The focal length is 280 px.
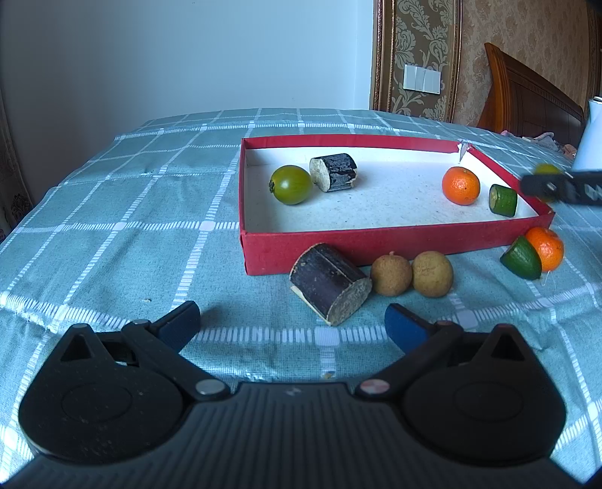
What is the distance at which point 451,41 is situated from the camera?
70.4cm

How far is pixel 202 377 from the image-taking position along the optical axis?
0.06m

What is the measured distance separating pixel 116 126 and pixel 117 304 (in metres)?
0.77

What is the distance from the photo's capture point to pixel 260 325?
146 mm

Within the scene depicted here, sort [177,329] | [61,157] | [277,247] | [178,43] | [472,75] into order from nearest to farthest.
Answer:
[177,329] < [277,247] < [178,43] < [61,157] < [472,75]

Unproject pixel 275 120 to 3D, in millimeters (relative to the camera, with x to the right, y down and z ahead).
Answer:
(-32, -211, 473)

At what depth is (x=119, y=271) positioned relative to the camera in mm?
175

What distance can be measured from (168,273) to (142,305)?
0.03 m

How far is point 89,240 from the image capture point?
202mm

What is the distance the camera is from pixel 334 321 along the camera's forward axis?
140mm

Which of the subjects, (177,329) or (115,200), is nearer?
(177,329)

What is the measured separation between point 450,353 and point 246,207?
0.19 meters

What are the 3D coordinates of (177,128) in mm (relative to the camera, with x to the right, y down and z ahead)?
(-217, -205, 464)

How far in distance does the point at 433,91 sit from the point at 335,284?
98.6cm

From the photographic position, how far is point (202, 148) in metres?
0.38

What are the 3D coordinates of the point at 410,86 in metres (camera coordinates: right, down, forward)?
(0.388, -0.502, 0.775)

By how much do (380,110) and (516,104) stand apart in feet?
2.48

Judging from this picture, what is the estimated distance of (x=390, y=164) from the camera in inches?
12.58

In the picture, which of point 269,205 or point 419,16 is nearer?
point 269,205

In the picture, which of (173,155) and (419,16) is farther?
(419,16)

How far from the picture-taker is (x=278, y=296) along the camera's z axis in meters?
0.16

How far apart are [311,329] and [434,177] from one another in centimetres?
25.5

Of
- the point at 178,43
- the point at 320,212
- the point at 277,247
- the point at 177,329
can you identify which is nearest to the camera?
the point at 177,329
